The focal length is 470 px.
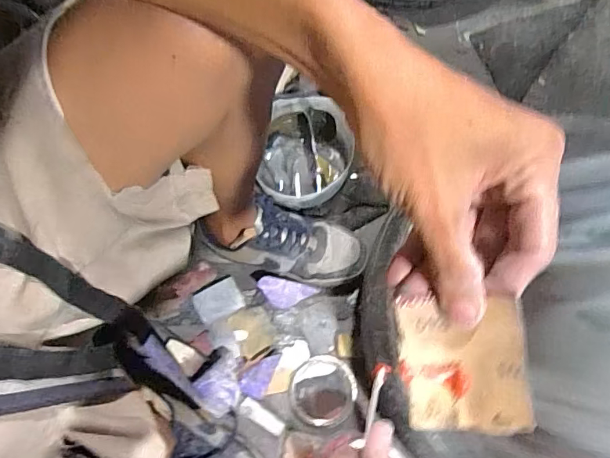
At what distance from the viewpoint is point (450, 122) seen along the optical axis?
190mm

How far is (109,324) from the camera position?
17.84 inches

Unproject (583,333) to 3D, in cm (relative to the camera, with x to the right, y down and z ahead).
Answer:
(19.4, 7.3, 32.6)

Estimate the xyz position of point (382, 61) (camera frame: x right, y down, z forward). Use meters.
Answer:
(0.032, -0.069, 0.194)

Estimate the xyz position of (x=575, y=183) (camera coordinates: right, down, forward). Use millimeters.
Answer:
(177, -30, 306)

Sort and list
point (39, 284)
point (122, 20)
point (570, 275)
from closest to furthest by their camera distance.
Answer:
point (122, 20), point (570, 275), point (39, 284)

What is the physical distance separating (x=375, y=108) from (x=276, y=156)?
55.8cm

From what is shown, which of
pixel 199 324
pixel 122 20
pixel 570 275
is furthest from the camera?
pixel 199 324

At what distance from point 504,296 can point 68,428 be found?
1.176 ft

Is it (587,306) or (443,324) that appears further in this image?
(587,306)

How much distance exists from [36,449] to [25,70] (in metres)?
0.287

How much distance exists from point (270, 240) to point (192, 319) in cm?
18.7

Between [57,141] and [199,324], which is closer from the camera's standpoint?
[57,141]

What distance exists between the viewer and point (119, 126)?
1.094ft

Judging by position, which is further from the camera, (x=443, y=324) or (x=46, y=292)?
(x=46, y=292)

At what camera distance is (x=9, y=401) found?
0.341 meters

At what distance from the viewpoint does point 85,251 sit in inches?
15.68

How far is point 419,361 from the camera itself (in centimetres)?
23.5

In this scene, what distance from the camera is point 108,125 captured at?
334 millimetres

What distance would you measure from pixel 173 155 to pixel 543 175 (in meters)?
0.271

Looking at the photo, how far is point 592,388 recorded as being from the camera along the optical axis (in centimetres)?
31.3

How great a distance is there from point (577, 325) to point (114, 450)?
39.0 cm

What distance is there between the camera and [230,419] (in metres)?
0.679
